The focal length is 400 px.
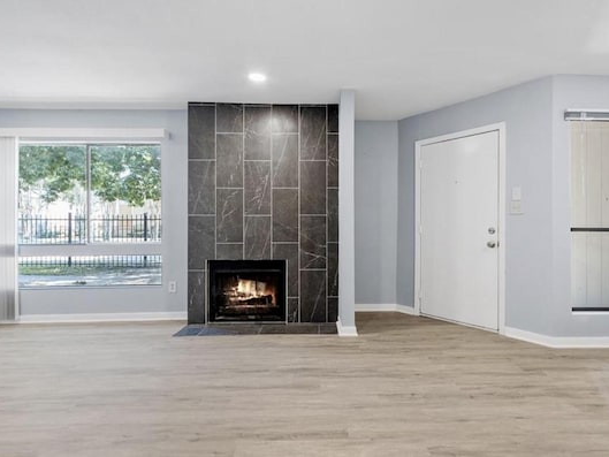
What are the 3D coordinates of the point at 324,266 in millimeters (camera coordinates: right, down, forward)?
(233, 444, 4690)

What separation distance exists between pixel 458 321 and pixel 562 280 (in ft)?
4.16

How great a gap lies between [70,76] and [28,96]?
987 millimetres

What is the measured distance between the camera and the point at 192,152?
471cm

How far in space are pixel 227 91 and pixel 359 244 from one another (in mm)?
2493

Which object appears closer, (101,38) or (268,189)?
(101,38)

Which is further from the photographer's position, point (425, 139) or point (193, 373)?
point (425, 139)

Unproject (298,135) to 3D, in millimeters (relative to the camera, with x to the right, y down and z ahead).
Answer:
(-62, -1081, 4675)

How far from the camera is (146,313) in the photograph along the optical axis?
5007 millimetres

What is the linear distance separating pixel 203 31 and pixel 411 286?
3729 mm

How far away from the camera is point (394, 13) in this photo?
2602 mm

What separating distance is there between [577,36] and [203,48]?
9.29 feet

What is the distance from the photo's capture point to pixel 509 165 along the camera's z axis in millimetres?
4027

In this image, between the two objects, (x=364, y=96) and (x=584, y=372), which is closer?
(x=584, y=372)

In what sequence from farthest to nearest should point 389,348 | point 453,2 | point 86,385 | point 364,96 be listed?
point 364,96
point 389,348
point 86,385
point 453,2

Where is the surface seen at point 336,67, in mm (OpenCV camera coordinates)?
(288, -1424, 3542)

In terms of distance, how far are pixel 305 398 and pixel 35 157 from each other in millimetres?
4594

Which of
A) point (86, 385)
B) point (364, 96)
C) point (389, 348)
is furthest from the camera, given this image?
point (364, 96)

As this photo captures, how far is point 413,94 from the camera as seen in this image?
14.0 ft

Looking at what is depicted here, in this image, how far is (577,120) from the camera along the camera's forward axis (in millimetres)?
3696

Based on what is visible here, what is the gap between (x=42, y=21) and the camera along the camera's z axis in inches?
113

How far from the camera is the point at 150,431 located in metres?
2.24

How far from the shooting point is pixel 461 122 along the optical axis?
4499 millimetres
